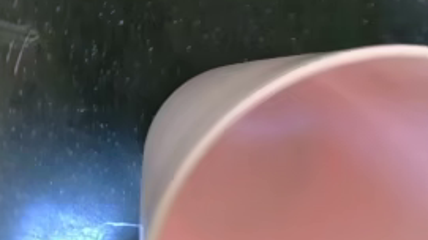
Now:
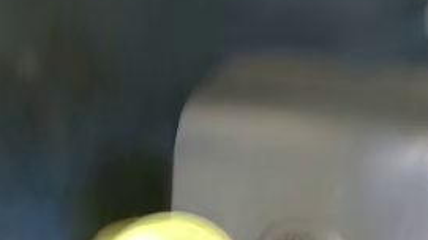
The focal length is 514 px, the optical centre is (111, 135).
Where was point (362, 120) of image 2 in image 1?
out of view
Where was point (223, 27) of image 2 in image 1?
out of view
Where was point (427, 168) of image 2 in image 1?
out of view
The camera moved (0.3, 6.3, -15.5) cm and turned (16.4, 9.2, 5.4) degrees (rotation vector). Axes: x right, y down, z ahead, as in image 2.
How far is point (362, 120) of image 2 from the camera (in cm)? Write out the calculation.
Match in image 1: out of view, so can't triangulate
Estimated depth: about 37.8 cm
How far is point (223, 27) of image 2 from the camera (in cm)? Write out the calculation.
Match in image 1: out of view, so can't triangulate
Estimated depth: about 35.0 cm
